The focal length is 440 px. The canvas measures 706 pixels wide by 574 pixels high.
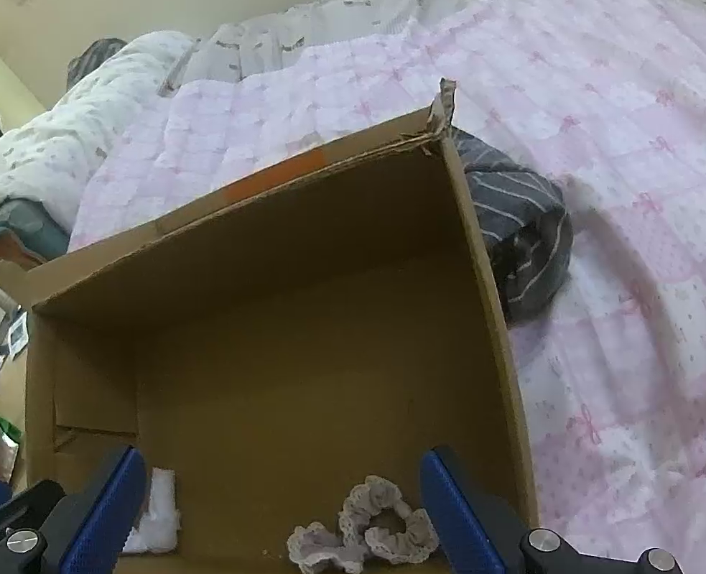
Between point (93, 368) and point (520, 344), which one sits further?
point (93, 368)

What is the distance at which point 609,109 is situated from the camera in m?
0.35

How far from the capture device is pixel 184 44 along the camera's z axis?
1.08 meters

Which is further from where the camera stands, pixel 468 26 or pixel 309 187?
pixel 468 26

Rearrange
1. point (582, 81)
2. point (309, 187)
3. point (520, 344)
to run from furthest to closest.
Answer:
point (582, 81) → point (520, 344) → point (309, 187)

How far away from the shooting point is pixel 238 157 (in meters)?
0.65

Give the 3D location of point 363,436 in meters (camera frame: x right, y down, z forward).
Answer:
(0.007, 0.084, 0.241)

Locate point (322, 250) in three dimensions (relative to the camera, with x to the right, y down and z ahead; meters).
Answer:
(-0.017, -0.020, 0.242)

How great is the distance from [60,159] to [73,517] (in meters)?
0.69

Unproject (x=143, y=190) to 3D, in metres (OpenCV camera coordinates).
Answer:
(-0.303, -0.149, 0.590)

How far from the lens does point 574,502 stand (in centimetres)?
18.7

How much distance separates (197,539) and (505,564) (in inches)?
9.86

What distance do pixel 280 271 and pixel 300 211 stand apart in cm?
6.5

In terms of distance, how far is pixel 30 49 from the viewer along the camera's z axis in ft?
3.98

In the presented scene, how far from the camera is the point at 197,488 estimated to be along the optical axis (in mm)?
264

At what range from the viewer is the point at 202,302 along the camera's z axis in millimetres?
282

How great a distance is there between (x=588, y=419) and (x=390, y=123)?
0.835 feet

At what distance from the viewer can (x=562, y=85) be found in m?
0.41

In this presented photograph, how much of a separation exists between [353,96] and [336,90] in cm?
5.0

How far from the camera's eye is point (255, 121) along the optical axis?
2.363ft

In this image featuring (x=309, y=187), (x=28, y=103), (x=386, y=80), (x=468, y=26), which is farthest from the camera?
(x=28, y=103)

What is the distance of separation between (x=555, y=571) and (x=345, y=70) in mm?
713

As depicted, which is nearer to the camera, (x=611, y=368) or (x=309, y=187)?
(x=309, y=187)
